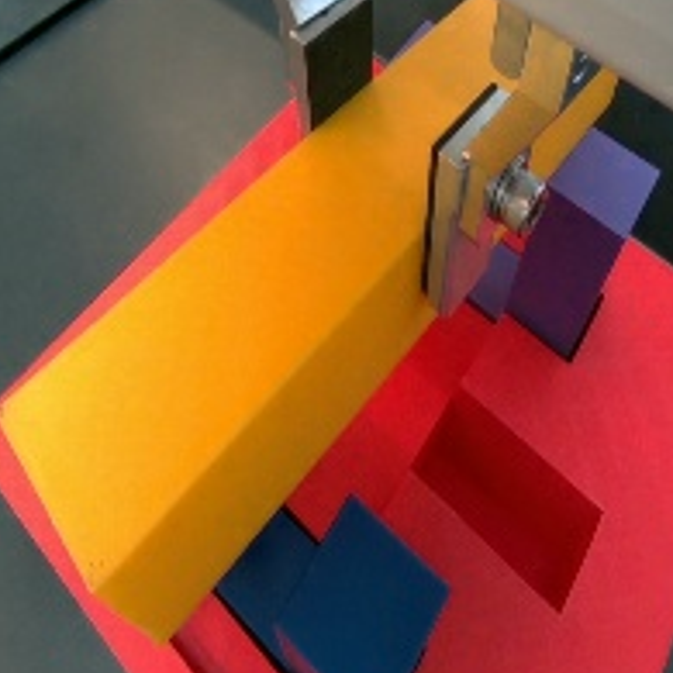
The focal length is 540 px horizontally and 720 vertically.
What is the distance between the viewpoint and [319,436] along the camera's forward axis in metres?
0.126

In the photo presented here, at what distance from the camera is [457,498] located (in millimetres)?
237

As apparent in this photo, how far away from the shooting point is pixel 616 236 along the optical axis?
171 mm

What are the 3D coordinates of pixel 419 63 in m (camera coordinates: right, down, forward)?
(0.023, -0.057, 0.149)

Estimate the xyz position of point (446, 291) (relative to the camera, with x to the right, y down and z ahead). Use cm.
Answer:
(2.6, -0.8, 12.7)

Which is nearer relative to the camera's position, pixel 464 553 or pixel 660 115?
pixel 464 553

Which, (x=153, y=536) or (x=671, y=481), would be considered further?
(x=671, y=481)

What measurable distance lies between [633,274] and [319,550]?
178 mm

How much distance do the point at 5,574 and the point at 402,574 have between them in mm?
196

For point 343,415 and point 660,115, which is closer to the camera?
point 343,415

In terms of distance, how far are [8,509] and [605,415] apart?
0.853ft

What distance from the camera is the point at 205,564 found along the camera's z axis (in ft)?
0.367

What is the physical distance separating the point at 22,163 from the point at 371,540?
31.1 cm

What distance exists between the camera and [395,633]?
0.405 feet

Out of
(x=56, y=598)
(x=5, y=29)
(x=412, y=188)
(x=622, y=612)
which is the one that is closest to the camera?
(x=412, y=188)

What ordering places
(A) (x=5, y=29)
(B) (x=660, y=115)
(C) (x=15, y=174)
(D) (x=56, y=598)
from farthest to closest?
(A) (x=5, y=29) > (C) (x=15, y=174) > (B) (x=660, y=115) > (D) (x=56, y=598)

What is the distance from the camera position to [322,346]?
0.110m

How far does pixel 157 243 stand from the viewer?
24.1cm

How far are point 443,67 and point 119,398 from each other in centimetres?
10.6

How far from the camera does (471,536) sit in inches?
7.35

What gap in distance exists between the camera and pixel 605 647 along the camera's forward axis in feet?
0.559

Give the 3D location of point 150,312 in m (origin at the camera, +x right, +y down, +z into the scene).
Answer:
(-0.037, -0.004, 0.110)

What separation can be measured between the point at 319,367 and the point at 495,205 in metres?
0.043
